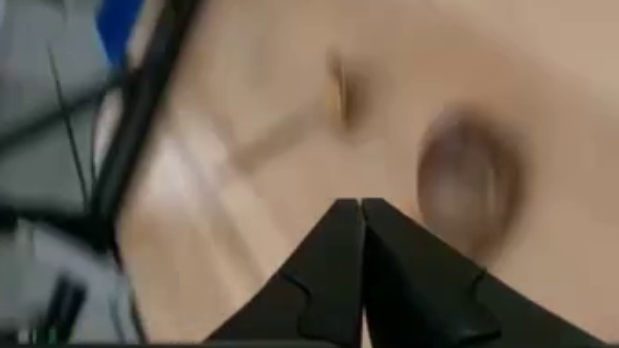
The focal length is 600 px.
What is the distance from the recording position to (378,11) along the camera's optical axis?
39.0 cm

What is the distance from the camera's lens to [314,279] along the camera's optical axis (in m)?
0.073

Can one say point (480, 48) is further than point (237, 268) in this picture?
No

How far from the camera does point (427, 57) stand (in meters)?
0.350

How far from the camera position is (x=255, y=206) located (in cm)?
47.9

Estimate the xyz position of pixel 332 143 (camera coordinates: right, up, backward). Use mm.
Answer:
(15, 22, -412)

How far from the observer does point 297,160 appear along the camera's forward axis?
44.1 cm

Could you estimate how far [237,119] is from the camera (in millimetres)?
521

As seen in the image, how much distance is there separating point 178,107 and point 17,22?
4.025 meters

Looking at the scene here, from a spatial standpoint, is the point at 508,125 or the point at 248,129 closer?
the point at 508,125

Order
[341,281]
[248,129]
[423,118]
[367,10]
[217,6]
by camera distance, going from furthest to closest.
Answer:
1. [217,6]
2. [248,129]
3. [367,10]
4. [423,118]
5. [341,281]

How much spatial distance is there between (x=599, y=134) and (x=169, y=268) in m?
0.434

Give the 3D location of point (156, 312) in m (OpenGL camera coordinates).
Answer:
(-0.152, -0.136, -0.597)

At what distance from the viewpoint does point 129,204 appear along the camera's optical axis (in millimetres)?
697

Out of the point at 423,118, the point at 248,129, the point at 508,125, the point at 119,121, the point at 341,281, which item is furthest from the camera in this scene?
the point at 119,121

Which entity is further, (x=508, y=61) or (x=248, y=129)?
(x=248, y=129)

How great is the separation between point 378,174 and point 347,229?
285mm

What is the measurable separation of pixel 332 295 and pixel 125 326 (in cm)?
63.4

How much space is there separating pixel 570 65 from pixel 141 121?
48.9 centimetres

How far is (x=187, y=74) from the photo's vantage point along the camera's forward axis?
24.27 inches

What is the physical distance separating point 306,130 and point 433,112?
0.120m

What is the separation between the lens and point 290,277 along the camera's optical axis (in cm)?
7.4

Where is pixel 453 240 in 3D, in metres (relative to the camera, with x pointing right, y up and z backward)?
(0.071, -0.033, -0.301)
